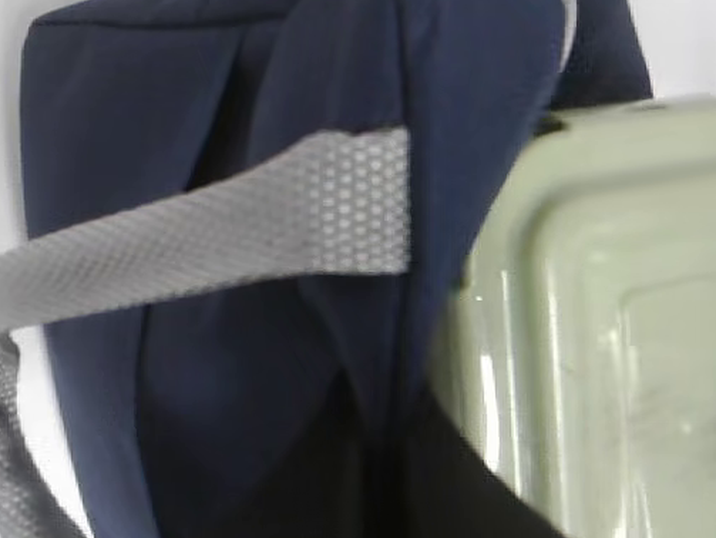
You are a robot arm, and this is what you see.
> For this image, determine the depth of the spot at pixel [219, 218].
0.108m.
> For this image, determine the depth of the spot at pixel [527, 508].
0.082m.
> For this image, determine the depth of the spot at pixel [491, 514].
0.079m.
